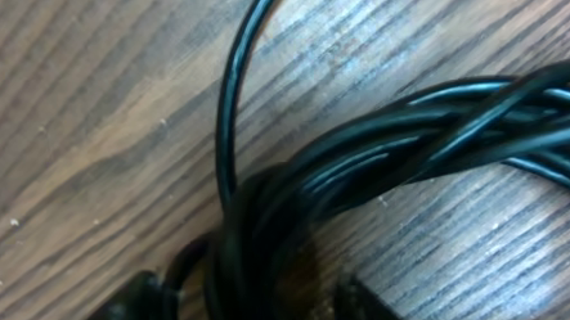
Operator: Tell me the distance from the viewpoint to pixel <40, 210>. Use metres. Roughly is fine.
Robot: 0.12m
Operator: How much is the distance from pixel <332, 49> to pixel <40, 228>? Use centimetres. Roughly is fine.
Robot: 10cm
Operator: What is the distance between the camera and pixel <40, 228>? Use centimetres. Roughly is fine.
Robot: 12cm
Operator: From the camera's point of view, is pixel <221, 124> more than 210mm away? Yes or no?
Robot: No
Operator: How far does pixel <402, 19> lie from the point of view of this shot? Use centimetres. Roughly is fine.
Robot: 10cm
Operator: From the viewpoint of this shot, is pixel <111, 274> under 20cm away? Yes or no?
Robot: Yes
